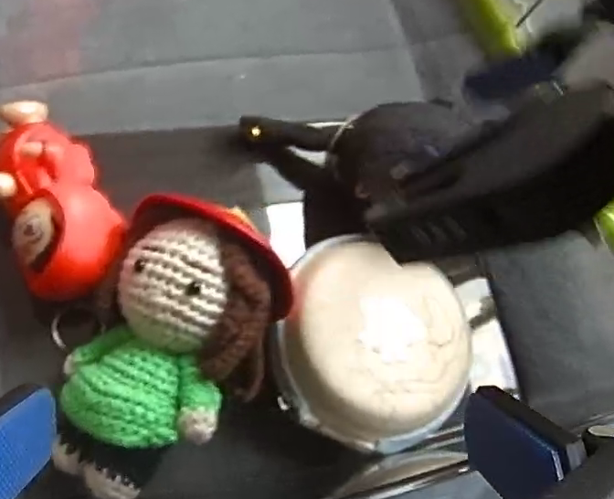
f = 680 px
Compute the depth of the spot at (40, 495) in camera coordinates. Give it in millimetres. The z-distance from the camera to the spot at (40, 495) is 274 mm.
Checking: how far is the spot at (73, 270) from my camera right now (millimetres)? Measured from the camera, the spot at (73, 270) is 284 mm away.
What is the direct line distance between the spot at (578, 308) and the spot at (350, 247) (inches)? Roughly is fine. In the real scene, the spot at (578, 308) and the spot at (350, 247) are separated by 6 in, point to point.
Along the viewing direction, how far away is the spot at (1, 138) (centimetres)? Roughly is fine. The spot at (1, 138) has a depth from the camera of 30 cm.
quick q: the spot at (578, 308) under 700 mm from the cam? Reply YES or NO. YES
